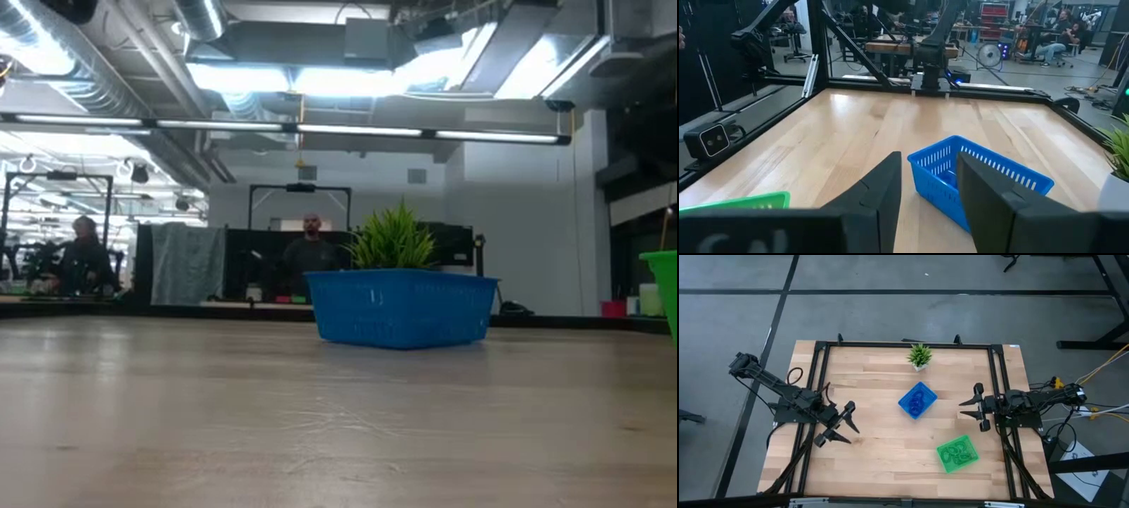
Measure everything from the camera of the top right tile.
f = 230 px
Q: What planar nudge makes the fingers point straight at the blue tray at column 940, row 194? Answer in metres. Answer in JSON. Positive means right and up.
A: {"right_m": 0.035, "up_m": -0.120}
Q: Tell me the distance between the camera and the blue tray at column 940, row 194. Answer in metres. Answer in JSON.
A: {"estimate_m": 0.275}
